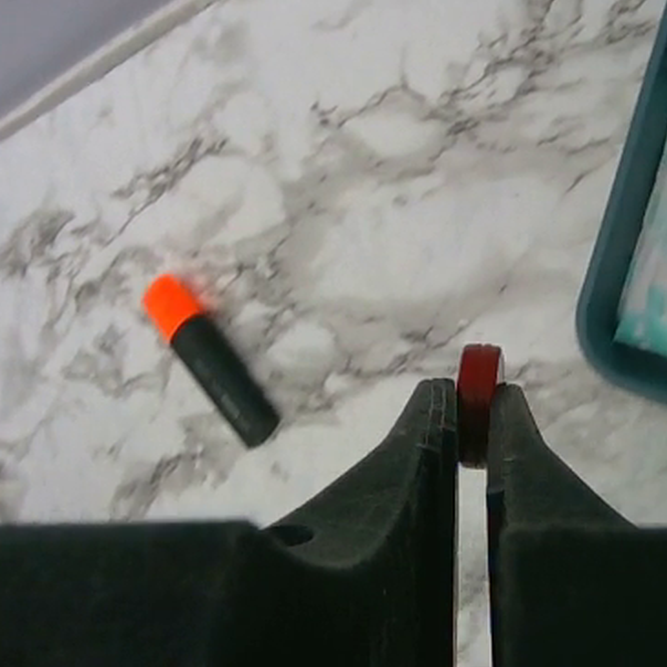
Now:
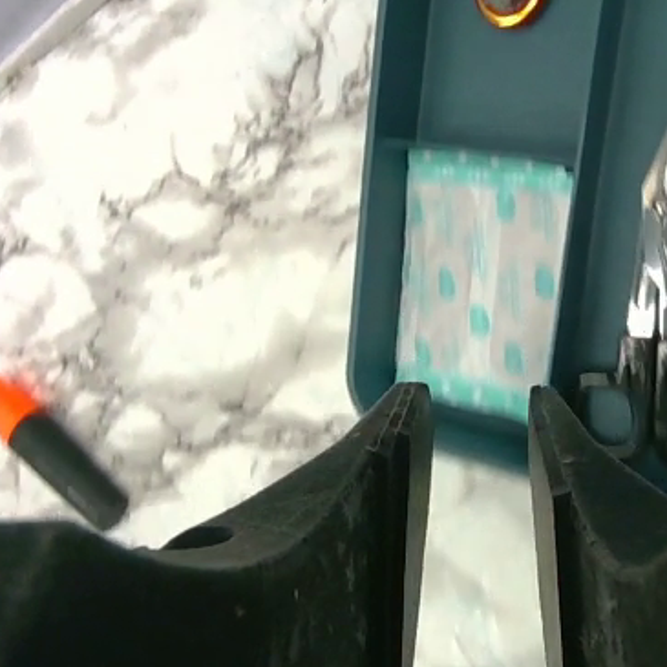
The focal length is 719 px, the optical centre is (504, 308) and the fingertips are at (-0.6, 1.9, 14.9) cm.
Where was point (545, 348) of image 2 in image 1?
out of view
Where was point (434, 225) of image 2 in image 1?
out of view
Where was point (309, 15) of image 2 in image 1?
out of view
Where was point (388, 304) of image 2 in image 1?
[625, 245]
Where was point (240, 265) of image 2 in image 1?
[454, 188]
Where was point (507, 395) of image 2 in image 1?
out of view
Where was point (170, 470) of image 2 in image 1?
[332, 394]
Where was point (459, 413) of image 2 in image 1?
out of view
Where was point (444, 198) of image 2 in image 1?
out of view
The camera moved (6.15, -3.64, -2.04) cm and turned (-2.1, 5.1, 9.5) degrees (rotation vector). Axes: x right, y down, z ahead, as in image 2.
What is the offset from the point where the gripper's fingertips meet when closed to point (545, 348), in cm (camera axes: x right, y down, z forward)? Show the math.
In image 1: out of view, so can't triangulate
Estimated depth: about 26.4 cm
Right of the camera = (x - centre x) * depth / focal length = (545 - 504) * 26.4 / 719 = 1.5 cm
Down from the camera = (y - centre y) * depth / focal length = (348 - 308) * 26.4 / 719 = 1.5 cm
From the fingertips = (right, down, depth) - fingertips = (1.5, 1.5, 26.4) - (-0.6, 1.9, 14.9) = (2.1, -0.4, 11.5) cm
Is that point where the fingertips would close? no
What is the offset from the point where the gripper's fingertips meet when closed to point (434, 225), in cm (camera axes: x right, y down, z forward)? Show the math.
In image 1: out of view, so can't triangulate
Estimated depth: about 27.1 cm
Right of the camera = (x - centre x) * depth / focal length = (434 - 504) * 27.1 / 719 = -2.6 cm
Down from the camera = (y - centre y) * depth / focal length = (225 - 308) * 27.1 / 719 = -3.1 cm
From the fingertips = (right, down, depth) - fingertips = (-2.6, -3.1, 27.1) - (-0.6, 1.9, 14.9) = (-2.0, -5.0, 12.2) cm
Is that point where the fingertips would close? no
